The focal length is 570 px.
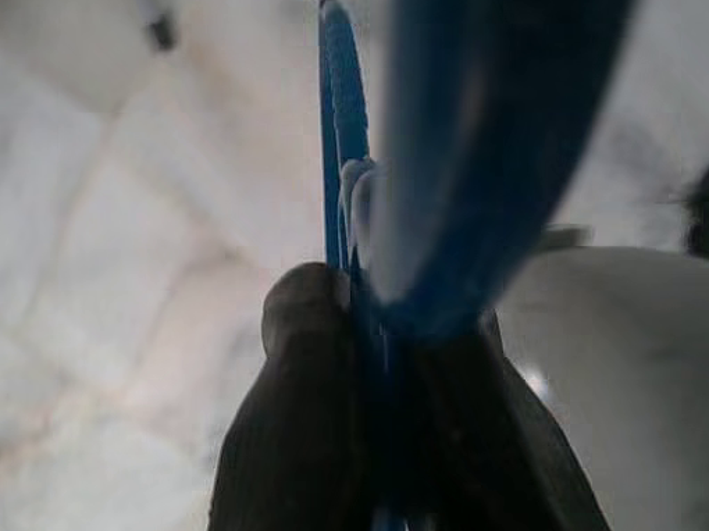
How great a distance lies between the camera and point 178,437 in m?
0.69

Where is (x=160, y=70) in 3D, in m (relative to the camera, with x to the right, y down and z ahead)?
(-0.209, -0.211, 0.597)

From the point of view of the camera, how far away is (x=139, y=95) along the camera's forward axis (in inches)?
23.82

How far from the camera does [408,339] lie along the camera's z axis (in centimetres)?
8.2

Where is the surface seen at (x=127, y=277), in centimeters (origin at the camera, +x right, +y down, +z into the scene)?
(-26.8, 1.4, 65.2)

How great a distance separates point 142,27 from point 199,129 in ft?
0.40

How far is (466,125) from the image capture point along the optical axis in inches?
3.24

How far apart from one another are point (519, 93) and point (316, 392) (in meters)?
0.05

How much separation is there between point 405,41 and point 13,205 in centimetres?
70.5

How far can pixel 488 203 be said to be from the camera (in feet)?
0.28

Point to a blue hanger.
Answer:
(345, 128)

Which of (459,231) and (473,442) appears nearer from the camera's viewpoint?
(473,442)

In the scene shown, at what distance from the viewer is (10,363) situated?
692 millimetres

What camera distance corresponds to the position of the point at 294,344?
73 millimetres

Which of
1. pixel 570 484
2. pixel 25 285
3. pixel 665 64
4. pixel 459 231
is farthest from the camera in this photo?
pixel 25 285

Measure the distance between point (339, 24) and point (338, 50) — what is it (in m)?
0.01

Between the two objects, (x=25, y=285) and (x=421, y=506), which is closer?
(x=421, y=506)

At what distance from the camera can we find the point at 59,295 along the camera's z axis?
0.67 m
